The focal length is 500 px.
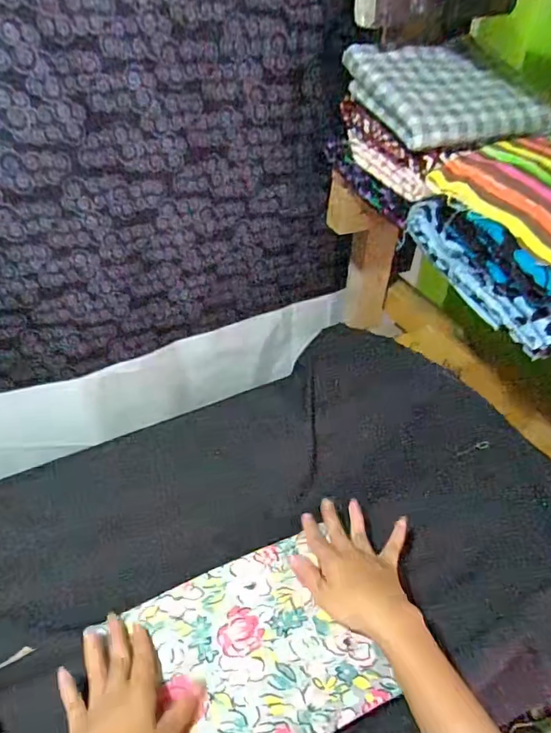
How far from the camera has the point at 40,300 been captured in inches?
26.89

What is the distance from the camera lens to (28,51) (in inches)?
21.79

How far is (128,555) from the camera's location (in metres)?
0.562

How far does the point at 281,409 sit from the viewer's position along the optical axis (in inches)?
26.73

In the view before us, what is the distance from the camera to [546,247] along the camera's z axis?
0.455m

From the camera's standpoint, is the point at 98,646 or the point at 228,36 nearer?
the point at 98,646

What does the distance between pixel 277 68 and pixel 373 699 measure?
27.43 inches

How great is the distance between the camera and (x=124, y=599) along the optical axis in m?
0.521

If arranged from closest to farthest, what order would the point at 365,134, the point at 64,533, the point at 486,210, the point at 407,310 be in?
the point at 486,210 → the point at 64,533 → the point at 365,134 → the point at 407,310

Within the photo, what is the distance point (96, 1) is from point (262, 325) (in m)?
0.454

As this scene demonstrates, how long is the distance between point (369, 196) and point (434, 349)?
0.244 metres

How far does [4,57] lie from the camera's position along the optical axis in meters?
0.549

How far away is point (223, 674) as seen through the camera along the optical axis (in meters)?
0.394

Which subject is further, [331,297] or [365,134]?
[331,297]

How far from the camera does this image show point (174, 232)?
2.397 feet

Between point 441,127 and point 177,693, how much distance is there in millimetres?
582

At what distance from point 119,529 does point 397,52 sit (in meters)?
0.620

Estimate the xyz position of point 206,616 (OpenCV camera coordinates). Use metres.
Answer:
(-0.066, 0.238, 0.435)

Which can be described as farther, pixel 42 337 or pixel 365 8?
pixel 42 337

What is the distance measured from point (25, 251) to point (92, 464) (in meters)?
0.261

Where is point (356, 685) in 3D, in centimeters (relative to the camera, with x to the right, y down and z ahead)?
(7.0, 27.9, 38.8)

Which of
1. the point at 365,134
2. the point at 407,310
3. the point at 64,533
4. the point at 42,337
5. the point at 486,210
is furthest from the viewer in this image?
the point at 407,310

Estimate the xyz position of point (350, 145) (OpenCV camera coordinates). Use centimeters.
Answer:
(8.6, -24.1, 65.3)
